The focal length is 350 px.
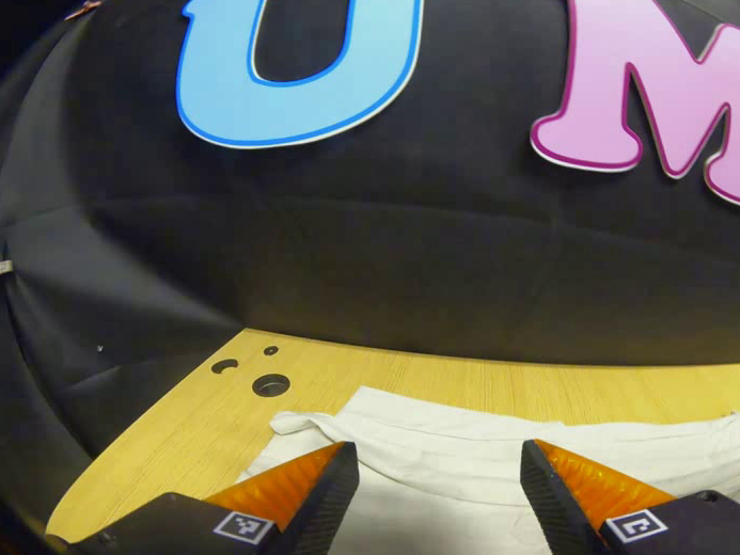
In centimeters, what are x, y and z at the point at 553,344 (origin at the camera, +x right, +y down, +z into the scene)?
(24.2, 10.1, 39.9)

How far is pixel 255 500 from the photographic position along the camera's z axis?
8.7 centimetres

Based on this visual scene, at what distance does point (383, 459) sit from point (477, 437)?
105 mm

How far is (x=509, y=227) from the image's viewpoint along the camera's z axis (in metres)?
0.319

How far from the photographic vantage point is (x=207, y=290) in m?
0.518

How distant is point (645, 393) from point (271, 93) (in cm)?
61.5

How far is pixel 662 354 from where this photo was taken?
1.129 feet

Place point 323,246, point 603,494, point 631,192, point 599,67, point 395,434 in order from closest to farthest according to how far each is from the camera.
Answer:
point 603,494 < point 599,67 < point 631,192 < point 395,434 < point 323,246

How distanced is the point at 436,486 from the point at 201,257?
1.480ft

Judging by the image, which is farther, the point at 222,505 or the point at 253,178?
the point at 253,178

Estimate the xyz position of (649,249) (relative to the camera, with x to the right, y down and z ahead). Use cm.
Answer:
(29.8, -4.0, 27.7)

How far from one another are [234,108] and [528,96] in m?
0.295

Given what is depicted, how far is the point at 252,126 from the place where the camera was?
0.317 meters

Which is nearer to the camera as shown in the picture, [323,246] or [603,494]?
[603,494]

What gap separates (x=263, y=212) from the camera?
0.389 m

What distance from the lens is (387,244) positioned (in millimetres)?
374

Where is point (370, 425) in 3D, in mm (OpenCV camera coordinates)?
(-6, 186, 350)

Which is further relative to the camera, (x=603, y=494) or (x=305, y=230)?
(x=305, y=230)

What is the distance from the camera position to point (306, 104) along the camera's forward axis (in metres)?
0.293

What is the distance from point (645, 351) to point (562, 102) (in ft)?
1.284

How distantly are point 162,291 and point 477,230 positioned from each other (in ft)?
1.719

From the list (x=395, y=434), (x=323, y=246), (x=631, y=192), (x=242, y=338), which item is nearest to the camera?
(x=631, y=192)

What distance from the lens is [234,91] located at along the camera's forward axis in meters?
0.298
